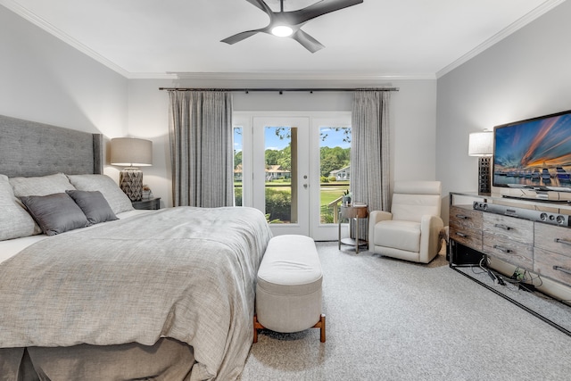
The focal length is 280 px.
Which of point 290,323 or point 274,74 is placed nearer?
point 290,323

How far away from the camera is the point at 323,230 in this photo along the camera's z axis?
15.3 feet

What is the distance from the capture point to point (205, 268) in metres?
1.42

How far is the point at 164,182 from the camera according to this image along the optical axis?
4.49 meters

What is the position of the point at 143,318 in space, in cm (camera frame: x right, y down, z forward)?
(-68, 62, 134)

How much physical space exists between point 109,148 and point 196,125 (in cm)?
124

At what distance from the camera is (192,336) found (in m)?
1.38

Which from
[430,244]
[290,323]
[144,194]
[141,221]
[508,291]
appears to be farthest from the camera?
[144,194]

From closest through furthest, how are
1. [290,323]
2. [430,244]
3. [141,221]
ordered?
[290,323]
[141,221]
[430,244]

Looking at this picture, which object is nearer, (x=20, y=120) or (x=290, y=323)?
(x=290, y=323)

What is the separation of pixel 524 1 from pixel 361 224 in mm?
3098

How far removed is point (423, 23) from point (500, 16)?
2.37 ft

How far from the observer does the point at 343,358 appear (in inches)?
67.8

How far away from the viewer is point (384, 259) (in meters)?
3.71

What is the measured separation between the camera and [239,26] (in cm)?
300

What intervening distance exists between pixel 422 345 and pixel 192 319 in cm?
148

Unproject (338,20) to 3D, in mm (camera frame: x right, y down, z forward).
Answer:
(540, -1724, 2844)

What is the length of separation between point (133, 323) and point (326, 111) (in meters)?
3.96

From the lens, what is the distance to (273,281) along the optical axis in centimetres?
177

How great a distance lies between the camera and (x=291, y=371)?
1.61m

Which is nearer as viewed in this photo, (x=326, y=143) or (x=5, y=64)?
(x=5, y=64)

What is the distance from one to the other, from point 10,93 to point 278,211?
3423 mm

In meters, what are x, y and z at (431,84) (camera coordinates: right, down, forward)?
(2.34, -1.70, 4.49)
